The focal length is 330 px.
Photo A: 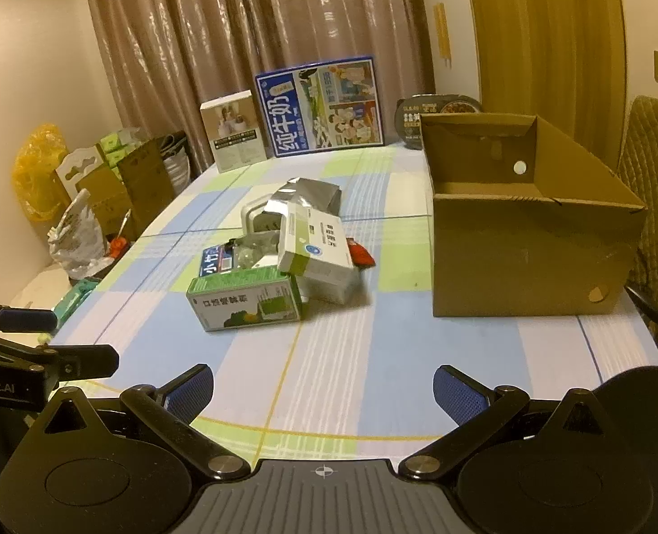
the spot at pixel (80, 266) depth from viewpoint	1023 mm
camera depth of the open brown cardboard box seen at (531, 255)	252 mm
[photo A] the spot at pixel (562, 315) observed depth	280 mm
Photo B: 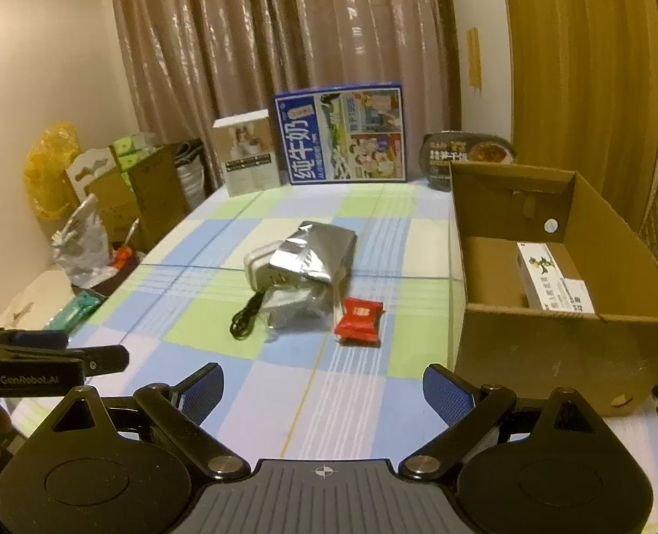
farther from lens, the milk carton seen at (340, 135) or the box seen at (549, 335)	The milk carton
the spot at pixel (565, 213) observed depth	430 mm
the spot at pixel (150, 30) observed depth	1344 mm
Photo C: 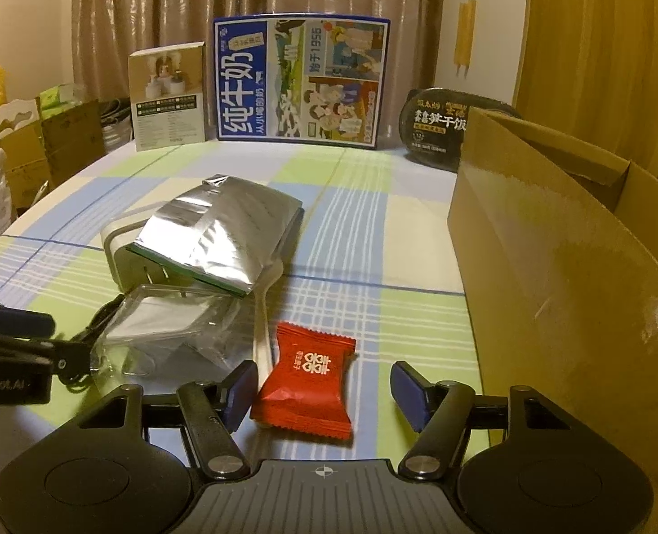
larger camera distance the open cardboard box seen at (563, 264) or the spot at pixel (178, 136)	The spot at pixel (178, 136)
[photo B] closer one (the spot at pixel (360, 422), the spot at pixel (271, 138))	The spot at pixel (360, 422)
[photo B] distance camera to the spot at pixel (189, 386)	91 mm
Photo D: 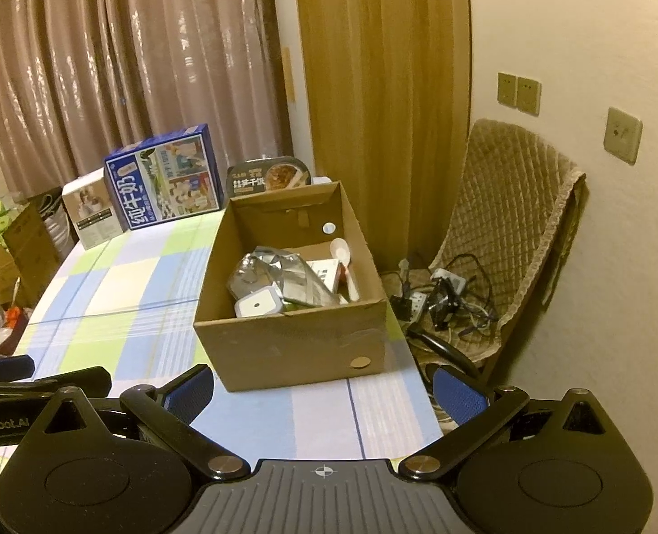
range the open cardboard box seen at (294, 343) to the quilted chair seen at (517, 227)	622 mm
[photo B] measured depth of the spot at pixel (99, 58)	1361 mm
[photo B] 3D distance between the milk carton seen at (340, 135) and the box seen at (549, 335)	608 mm
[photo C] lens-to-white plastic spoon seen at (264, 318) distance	200 mm
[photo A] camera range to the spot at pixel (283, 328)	343 mm
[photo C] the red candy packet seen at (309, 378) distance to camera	156 mm
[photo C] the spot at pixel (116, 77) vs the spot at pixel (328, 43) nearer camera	The spot at pixel (328, 43)
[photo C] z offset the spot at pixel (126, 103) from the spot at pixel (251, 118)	662 mm
